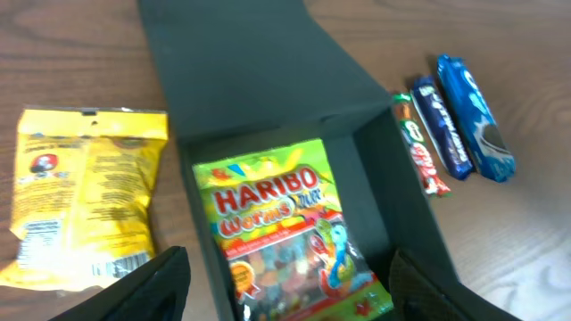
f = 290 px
<question>What advance is still needed to bring the fingertips level with the yellow packet located at (87, 154) (cm)? A rough figure will do.</question>
<answer>14 cm</answer>
<question>Which side of the fingers is the yellow packet located at (87, 154) on, and how far over (cm)? A rough figure will do.</question>
<answer>left: 16 cm</answer>
